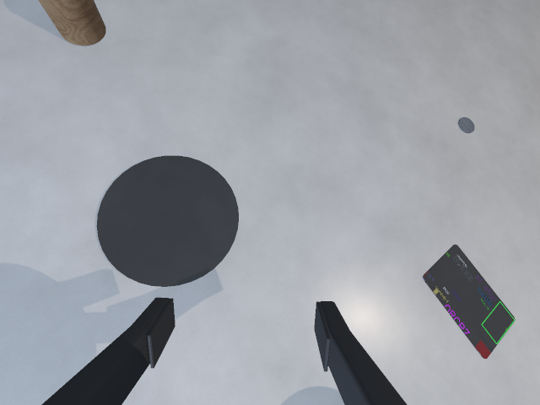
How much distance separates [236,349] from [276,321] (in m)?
0.035

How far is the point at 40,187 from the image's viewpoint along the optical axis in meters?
0.189

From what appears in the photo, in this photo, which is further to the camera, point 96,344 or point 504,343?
point 504,343

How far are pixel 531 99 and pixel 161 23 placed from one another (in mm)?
453

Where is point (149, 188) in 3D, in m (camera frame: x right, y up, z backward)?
(-0.095, 0.011, -0.200)

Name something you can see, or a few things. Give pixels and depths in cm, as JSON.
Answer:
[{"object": "coaster", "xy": [168, 221], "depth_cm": 19.6}, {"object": "card", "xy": [469, 300], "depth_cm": 23.3}, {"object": "coin", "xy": [466, 125], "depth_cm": 29.0}]

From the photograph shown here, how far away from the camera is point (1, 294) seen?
0.167 meters

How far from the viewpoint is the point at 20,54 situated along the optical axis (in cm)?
21.3

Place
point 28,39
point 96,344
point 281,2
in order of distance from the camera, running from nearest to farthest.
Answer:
point 96,344 < point 28,39 < point 281,2

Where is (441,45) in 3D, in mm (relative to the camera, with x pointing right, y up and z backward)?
(217, 198, -322)

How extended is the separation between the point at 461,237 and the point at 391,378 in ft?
0.486

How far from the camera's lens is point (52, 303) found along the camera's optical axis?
17.2cm

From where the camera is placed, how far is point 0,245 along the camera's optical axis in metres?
0.174

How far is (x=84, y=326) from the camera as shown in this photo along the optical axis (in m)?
0.172

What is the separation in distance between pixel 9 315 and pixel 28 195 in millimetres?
82

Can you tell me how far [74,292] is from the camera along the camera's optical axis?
0.576ft

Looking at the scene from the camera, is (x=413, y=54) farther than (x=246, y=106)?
Yes

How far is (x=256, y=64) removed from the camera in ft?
0.845
